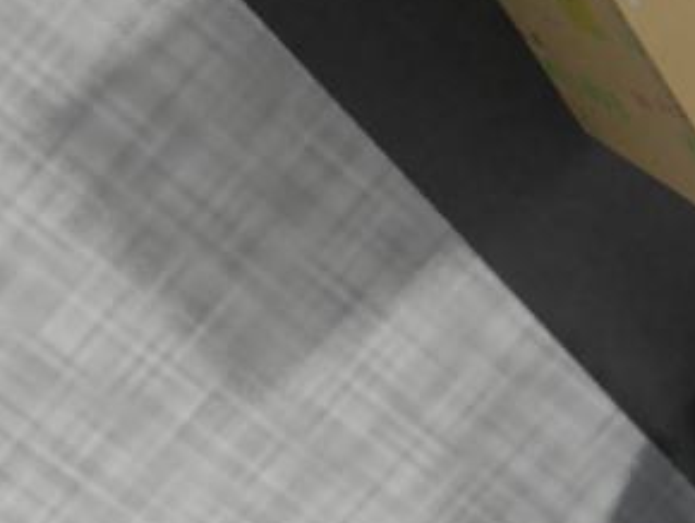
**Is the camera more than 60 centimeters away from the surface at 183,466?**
No.

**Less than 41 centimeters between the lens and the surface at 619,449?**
Yes.

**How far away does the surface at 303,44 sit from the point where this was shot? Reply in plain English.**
Close to 27.3 centimeters.

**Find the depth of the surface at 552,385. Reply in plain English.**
Roughly 29.8 centimeters.

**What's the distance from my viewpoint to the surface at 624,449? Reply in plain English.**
30.4 centimeters from the camera.

